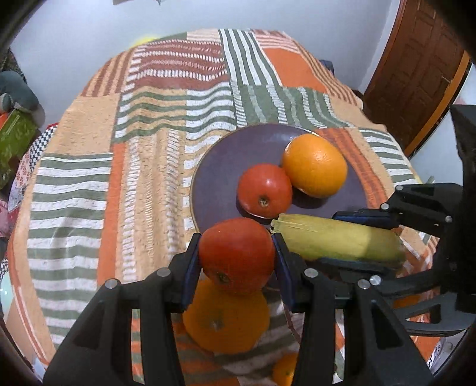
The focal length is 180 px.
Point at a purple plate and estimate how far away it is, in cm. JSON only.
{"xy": [216, 160], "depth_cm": 19.6}
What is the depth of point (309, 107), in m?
0.300
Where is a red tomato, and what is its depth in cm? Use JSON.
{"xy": [236, 253], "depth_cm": 8.7}
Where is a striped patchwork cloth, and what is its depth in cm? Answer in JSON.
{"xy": [142, 118], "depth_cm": 22.2}
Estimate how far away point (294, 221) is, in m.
0.136
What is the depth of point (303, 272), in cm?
7.6
